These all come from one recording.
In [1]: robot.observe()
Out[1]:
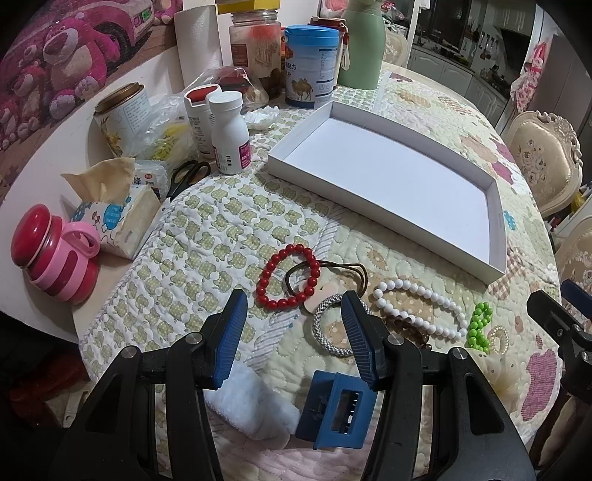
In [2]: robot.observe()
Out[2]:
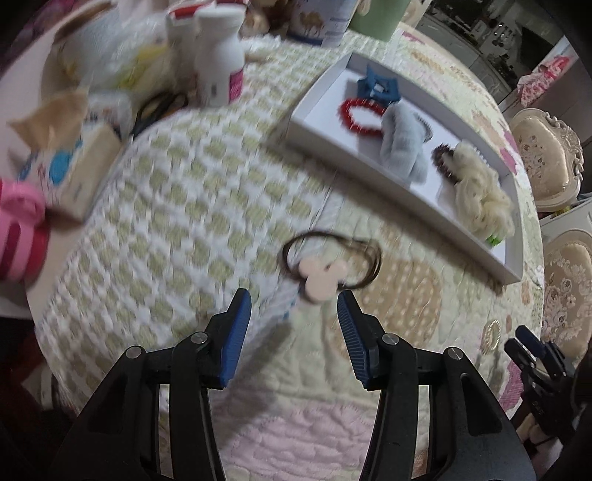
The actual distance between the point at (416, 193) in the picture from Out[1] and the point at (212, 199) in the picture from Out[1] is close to 269mm.
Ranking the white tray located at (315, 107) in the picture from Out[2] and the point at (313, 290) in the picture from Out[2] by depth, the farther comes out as the white tray located at (315, 107) in the picture from Out[2].
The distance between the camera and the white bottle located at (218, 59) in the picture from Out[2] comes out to 145mm.
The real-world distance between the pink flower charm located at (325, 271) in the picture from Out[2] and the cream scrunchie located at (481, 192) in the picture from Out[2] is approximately 210mm.
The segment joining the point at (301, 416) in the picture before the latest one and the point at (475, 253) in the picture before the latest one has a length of 284mm.
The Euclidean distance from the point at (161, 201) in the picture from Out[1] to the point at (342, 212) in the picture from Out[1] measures 239mm.
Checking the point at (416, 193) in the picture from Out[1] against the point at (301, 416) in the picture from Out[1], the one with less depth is the point at (301, 416) in the picture from Out[1].
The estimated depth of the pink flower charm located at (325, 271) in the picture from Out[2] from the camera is 168mm.
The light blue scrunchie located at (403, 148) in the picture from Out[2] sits 176mm from the camera.
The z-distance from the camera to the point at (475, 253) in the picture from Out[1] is 234mm.
